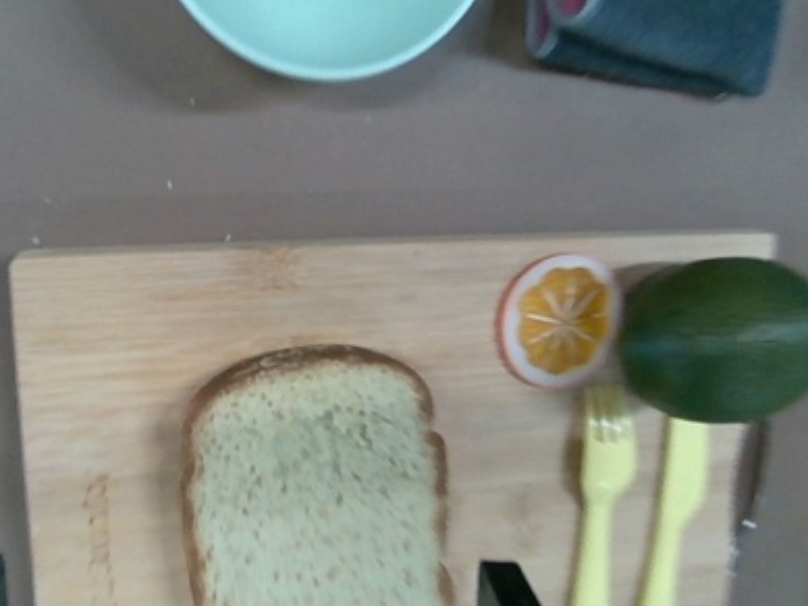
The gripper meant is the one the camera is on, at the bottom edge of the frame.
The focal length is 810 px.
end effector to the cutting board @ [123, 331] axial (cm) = 14.8
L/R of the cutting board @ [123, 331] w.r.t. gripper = left
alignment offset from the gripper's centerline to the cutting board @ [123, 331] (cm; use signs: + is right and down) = [-5.6, -2.6]
